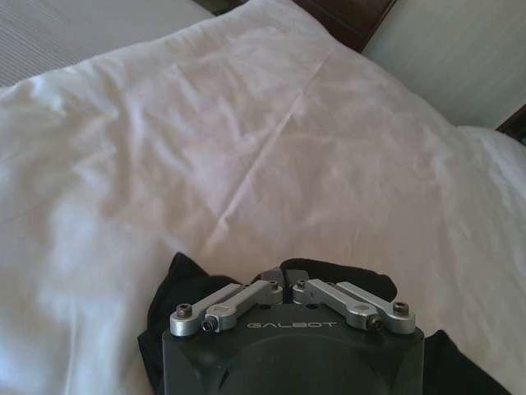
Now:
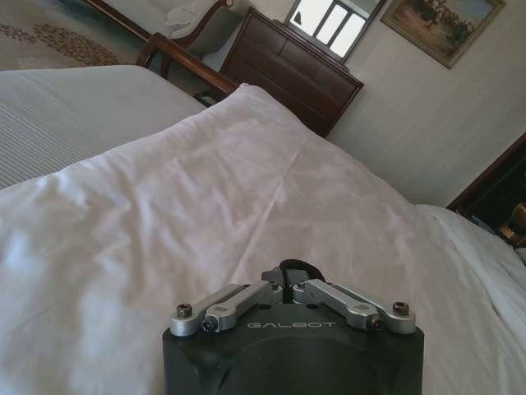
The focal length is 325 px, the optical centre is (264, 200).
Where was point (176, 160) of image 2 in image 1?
[175, 66]
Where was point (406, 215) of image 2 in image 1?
[445, 135]
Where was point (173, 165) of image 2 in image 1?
[172, 72]
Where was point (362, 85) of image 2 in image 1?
out of view
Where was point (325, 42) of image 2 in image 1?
out of view
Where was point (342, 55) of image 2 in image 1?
out of view
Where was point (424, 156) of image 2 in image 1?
[471, 74]
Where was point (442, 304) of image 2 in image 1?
[480, 229]
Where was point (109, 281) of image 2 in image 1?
[87, 191]
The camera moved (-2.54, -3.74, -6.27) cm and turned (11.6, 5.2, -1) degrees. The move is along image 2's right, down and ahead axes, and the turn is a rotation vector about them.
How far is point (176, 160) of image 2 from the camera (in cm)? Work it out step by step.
Same point in image 1: (175, 66)
Lens distortion: small
With the camera's turn undone = (175, 66) rotated by (-11.6, -5.2, 1) degrees = (151, 134)
Parallax in y = 134 - 160 = -26 px
Pixels from centre = 134 - 200 = -66 px
Depth = (focal length * move down - pixels from centre * move ahead) / parallax = (325 * (-3.74) - (-66) * (-6.27)) / (-26) = (-1215.5 - 413.82) / (-26) = -1629.32 / (-26) = 62.7 cm
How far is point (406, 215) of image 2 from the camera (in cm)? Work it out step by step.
Same point in image 1: (445, 135)
Lens distortion: small
With the camera's turn undone = (445, 135) rotated by (-11.6, -5.2, 1) degrees = (406, 206)
Parallax in y = 206 - 215 = -9 px, too small to triangulate
Depth by eye ~ 124.2 cm
